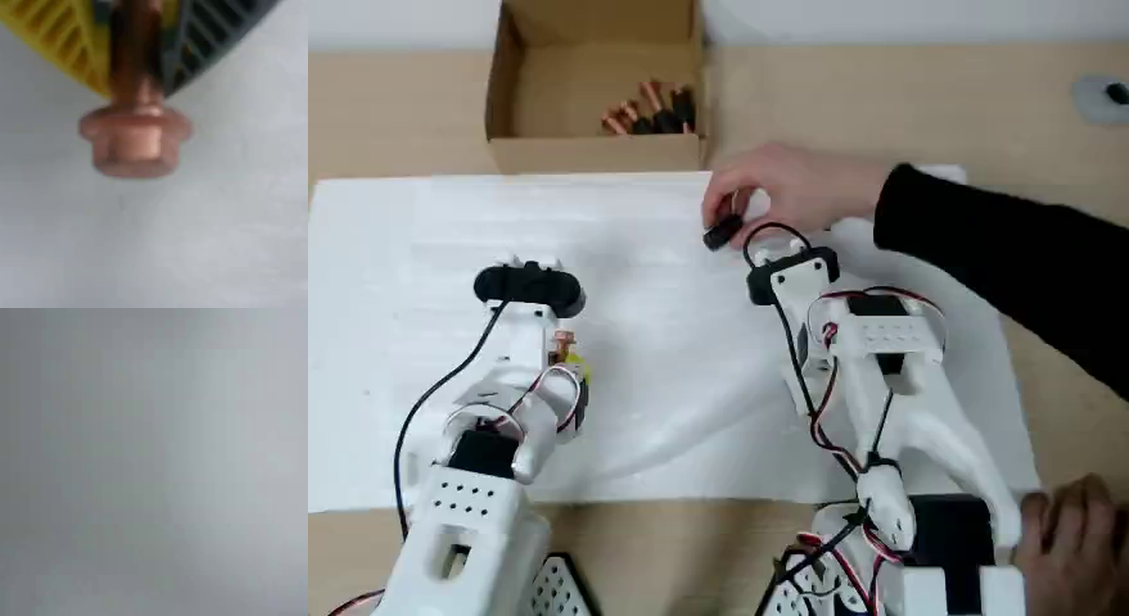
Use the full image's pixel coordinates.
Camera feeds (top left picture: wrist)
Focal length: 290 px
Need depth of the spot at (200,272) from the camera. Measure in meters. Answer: 0.150 meters
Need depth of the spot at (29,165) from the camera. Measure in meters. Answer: 0.180 meters
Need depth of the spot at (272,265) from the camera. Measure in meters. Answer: 0.146 meters
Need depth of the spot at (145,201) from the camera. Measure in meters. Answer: 0.164 meters
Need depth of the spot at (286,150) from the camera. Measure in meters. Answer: 0.160 meters
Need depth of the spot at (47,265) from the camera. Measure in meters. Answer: 0.163 meters
